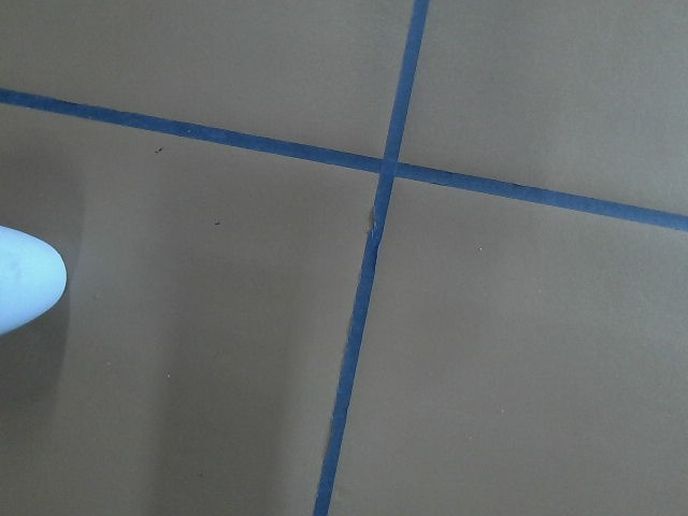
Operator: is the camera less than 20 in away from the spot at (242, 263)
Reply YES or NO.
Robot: YES
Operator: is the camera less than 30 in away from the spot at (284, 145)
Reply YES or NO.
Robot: YES
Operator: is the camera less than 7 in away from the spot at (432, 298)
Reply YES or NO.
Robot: NO
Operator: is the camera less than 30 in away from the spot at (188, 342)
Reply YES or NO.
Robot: YES
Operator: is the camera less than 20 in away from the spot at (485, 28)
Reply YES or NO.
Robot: YES
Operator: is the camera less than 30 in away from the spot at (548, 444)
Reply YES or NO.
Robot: YES
